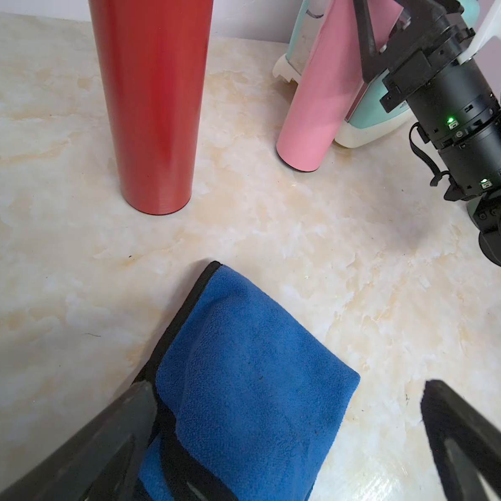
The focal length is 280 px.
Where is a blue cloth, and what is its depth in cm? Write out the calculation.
Location: (255, 390)
Endpoints: (178, 333), (324, 459)
Size in pixels = √((324 − 178)² + (459 − 333)²) = 193 px
Actual size ≈ 13.4 cm
Depth = focal length × actual size ÷ size in pixels = 280 × 13.4 ÷ 193 = 19.4 cm
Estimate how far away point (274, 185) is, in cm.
34.5
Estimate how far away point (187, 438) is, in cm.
16.4
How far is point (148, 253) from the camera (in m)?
0.25
